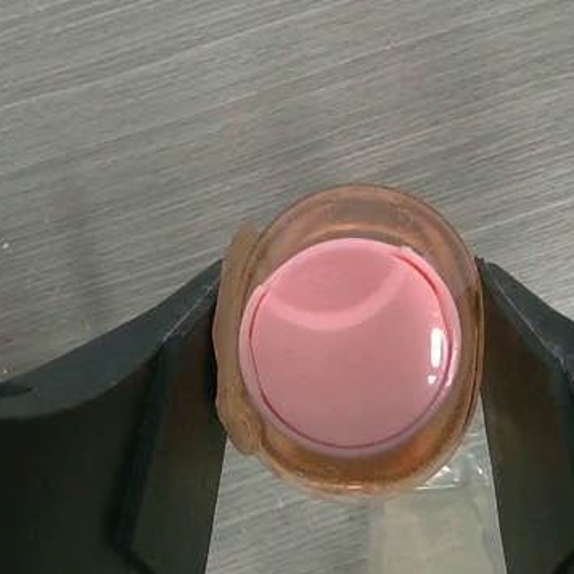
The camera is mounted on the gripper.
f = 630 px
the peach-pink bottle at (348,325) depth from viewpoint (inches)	4.1
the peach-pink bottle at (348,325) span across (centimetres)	5.0
